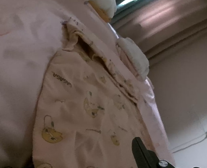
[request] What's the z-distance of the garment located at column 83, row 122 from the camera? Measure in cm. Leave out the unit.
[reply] 13.4
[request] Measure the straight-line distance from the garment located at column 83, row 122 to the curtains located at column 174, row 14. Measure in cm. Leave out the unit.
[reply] 182.6
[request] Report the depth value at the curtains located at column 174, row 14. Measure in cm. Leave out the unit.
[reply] 131.1
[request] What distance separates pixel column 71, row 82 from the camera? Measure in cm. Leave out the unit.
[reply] 16.2
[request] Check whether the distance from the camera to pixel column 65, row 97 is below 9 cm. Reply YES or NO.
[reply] NO.
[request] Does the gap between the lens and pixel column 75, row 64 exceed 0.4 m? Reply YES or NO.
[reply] NO.
